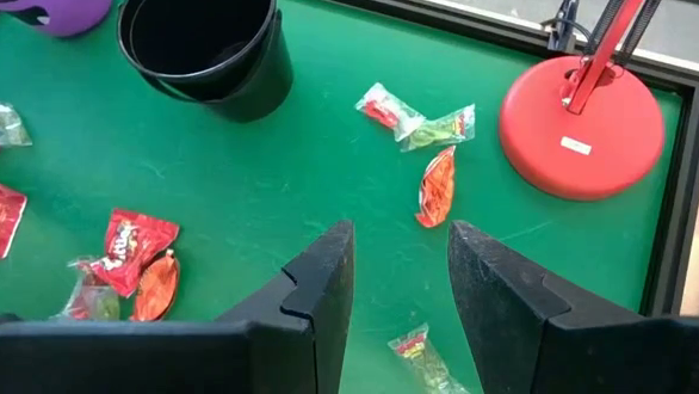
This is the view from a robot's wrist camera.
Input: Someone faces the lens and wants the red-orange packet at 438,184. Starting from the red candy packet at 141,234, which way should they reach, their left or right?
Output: left
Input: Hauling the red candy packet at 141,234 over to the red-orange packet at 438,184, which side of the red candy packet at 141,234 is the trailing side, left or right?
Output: left
